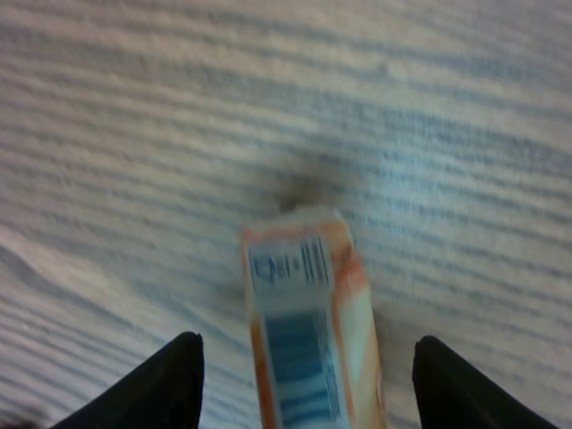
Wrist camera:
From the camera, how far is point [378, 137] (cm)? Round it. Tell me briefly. Along the camera's viewing axis, point [378, 137] is 13 cm out.
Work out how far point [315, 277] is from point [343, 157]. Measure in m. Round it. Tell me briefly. The 3D distance between point [315, 277] and point [343, 157] comes to 0.06 m.
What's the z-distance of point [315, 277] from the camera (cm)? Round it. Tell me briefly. Relative to the camera, point [315, 277] sits at a depth of 8 cm.
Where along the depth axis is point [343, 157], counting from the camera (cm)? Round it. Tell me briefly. Point [343, 157] appears at a camera distance of 13 cm.
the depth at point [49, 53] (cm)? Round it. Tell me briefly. Measured from the camera, point [49, 53] is 14 cm away.
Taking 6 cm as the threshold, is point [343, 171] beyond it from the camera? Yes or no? yes
